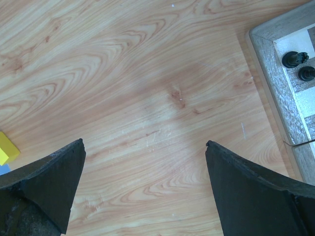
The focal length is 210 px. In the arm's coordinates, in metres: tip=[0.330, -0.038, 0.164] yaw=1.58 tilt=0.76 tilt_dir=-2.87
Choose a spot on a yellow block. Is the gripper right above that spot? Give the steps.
Yellow block: pixel (0, 148)
Spot straight below the gripper: (172, 115)
Gap right in the image ≈ -0.272 m
Gap up in the image ≈ -0.061 m
Image right, in the arm's axes = (cos(yaw), sin(yaw)) = (cos(1.58), sin(1.58)) = (-0.009, 1.000)
Image up, in the arm's axes = (-sin(yaw), cos(yaw)) = (-1.000, -0.009)
Move = gap right × image right + gap up × image up = -0.272 × (-0.009, 1.000) + (-0.061) × (-1.000, -0.009) = (0.063, -0.271) m
New position = tip + move = (0.330, -0.038) + (0.063, -0.271) = (0.393, -0.309) m
Length of the move = √(0.063² + (-0.271)²) = 0.278 m
Lined up (within 0.02 m)? 0.278 ≥ 0.02, so no
